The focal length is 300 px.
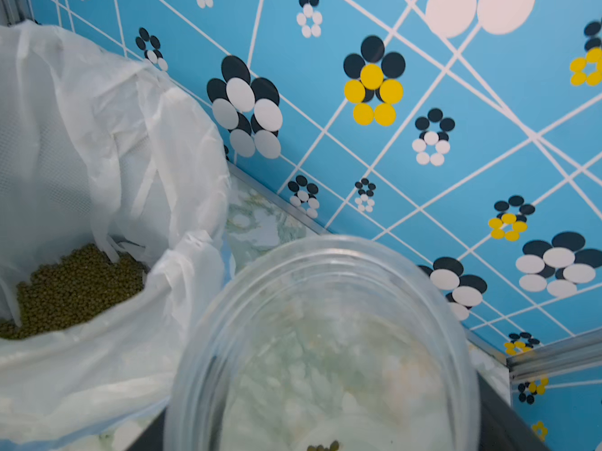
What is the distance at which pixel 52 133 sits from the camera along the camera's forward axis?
300 millimetres

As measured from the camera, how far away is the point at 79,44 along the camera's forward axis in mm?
255

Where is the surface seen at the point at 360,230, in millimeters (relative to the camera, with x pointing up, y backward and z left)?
(-7, -603, -124)

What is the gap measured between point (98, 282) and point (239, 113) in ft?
1.060

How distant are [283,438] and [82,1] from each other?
0.710 meters

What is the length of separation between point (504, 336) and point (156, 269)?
0.709 meters

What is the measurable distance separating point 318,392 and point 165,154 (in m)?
0.261

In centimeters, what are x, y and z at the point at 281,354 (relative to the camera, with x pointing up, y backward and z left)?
(-4.1, -11.0, 0.6)

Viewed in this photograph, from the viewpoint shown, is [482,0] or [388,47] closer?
[482,0]

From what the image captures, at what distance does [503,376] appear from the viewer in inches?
24.34

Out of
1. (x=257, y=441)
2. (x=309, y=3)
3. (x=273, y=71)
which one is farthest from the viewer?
(x=273, y=71)

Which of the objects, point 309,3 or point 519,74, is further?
point 309,3

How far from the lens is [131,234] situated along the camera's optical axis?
424 mm

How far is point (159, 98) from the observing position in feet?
0.902

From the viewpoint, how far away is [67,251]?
428mm

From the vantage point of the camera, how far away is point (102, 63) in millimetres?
263

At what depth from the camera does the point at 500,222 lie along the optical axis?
0.466 m

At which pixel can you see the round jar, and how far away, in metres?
(326,335), 0.112 metres
